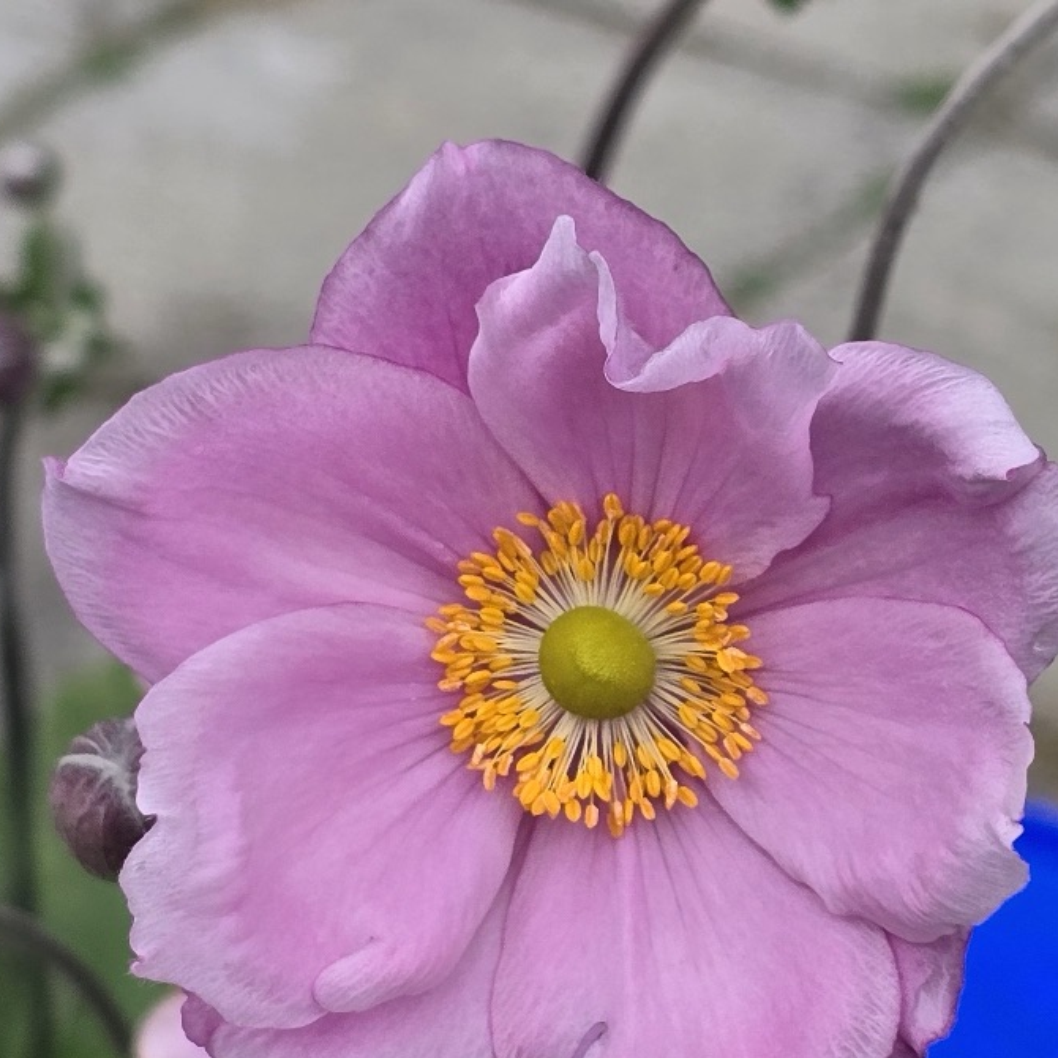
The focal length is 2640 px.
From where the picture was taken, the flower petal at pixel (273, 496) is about 17.1 cm away.
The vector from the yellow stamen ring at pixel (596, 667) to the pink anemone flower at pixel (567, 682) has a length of 0.3 cm.
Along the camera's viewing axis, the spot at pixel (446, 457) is 17.6 cm out.
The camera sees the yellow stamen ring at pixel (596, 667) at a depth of 18.0 cm.
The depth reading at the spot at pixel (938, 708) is 16.9 cm.
